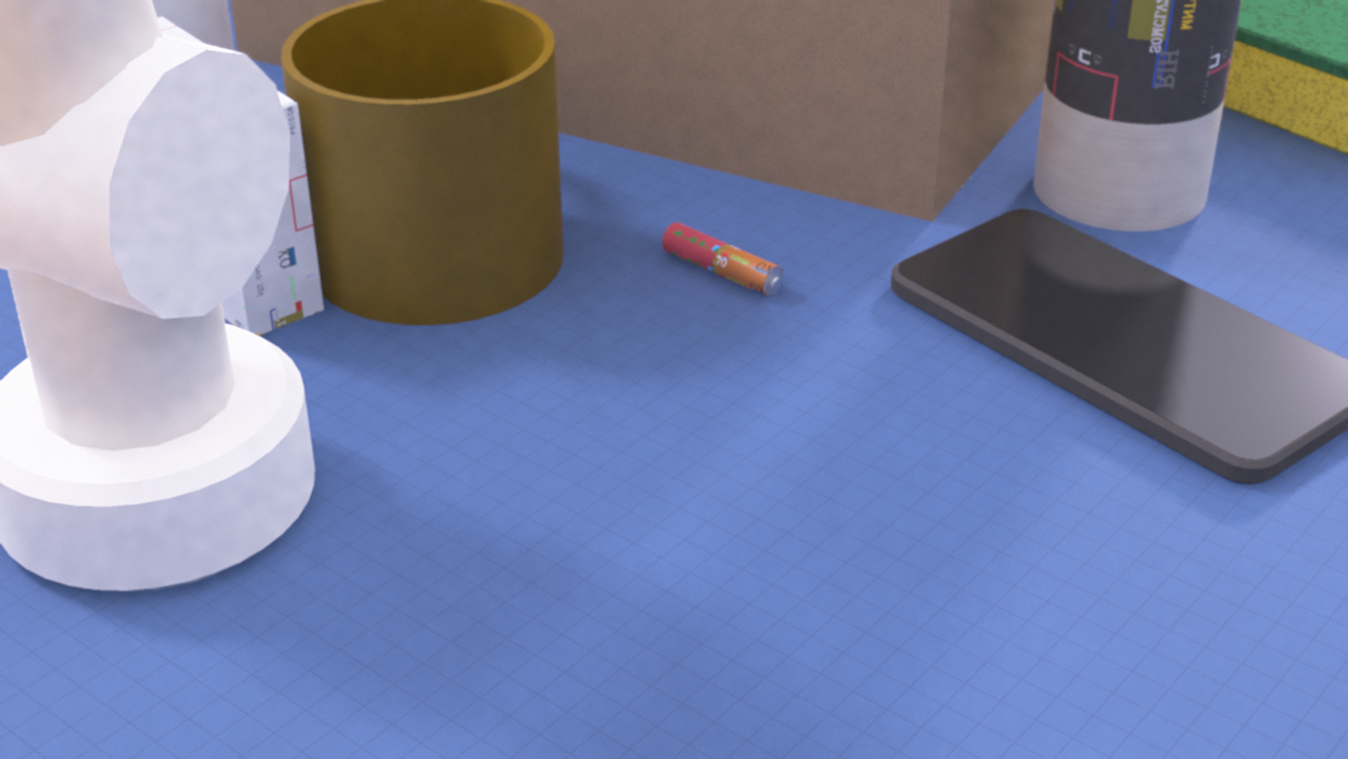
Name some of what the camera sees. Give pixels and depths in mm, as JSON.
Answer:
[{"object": "mug", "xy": [430, 167], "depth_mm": 557}, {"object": "phone", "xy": [1135, 342], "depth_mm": 562}]

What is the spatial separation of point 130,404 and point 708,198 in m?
0.25

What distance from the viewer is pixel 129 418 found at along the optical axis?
46.8 centimetres

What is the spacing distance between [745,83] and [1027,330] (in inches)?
5.73

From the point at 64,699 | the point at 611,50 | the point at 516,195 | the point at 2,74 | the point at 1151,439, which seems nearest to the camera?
the point at 2,74

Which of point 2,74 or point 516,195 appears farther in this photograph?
point 516,195

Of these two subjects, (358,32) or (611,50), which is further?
(611,50)

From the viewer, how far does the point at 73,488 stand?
46.2 centimetres

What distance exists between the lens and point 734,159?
66.7 cm

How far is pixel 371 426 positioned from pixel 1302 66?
369 mm

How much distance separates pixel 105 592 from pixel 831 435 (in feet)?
0.67

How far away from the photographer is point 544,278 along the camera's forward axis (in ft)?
1.98

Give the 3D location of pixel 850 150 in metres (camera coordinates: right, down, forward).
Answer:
(0.061, -0.079, 0.642)

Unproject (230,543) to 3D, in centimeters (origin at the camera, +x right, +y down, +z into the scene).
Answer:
(-11.4, 4.2, 48.0)

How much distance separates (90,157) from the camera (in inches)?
16.29

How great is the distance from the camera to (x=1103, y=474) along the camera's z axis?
0.52m

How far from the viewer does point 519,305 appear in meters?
0.60

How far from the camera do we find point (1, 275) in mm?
614
